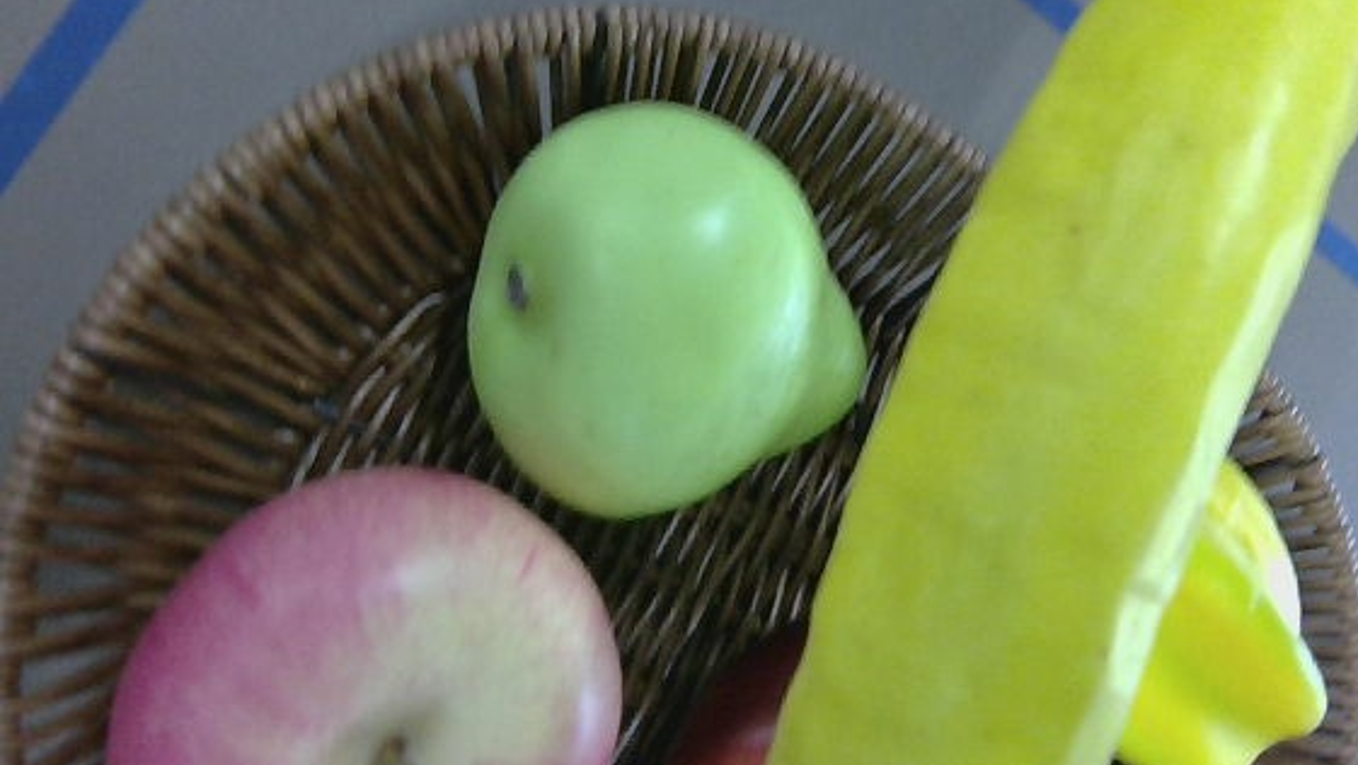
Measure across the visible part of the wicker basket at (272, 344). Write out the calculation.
Physical size ~ 16.6 cm
Opposite edges: (75, 326), (791, 616)
Size in the image = sqrt((791 - 75)**2 + (616 - 326)**2) = 772 px
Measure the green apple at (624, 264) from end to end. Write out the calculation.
Physical size ~ 7.6 cm
Opposite edges: (557, 130), (731, 478)
Size in the image = sqrt((731 - 557)**2 + (478 - 130)**2) = 389 px
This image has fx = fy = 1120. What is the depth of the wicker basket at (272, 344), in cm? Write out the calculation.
Distance from the camera = focal length * physical size / size in the image = 1120 * 16.6 / 772 = 24.1 cm
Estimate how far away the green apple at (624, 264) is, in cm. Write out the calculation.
Distance from the camera = focal length * physical size / size in the image = 1120 * 7.6 / 389 = 21.9 cm
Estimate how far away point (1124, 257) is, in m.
0.124
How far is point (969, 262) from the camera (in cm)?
13.3
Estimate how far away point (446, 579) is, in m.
0.183
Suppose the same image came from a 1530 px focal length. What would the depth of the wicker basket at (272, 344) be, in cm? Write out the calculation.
Distance from the camera = focal length * physical size / size in the image = 1530 * 16.6 / 772 = 32.9 cm
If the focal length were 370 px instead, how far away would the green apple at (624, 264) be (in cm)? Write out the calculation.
Distance from the camera = focal length * physical size / size in the image = 370 * 7.6 / 389 = 7.2 cm
